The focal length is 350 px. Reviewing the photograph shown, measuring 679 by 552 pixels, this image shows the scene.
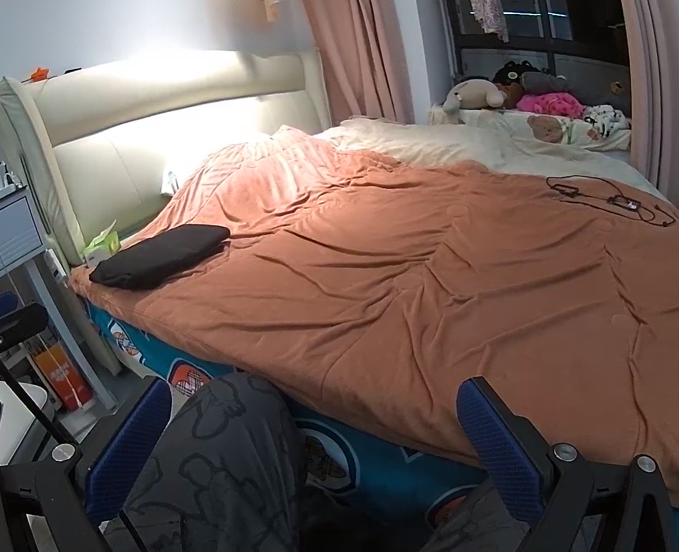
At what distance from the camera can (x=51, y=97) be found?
27.92 inches

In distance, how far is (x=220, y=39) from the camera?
1.293 m

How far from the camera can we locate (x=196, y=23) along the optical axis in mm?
1166

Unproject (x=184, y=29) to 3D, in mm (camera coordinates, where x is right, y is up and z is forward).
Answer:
(-655, 1081, 1136)

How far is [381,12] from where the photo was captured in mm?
1392

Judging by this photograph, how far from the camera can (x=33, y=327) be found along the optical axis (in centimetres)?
15.0

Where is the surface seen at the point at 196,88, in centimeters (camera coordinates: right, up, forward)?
(-55.5, 74.7, 116.4)

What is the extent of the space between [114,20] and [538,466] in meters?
1.613

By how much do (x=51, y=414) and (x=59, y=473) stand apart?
1.611 feet

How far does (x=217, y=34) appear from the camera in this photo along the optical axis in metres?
1.274

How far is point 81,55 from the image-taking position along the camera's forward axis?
829 millimetres

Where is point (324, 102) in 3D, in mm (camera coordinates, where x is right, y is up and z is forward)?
(-70, 947, 1748)

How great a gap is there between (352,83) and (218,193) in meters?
1.136

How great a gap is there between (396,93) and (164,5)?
1.188 metres

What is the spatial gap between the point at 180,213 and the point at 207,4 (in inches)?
43.67

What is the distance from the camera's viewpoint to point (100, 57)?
897 mm

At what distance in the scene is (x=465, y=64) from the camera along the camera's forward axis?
1938mm

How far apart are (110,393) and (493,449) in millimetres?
1082
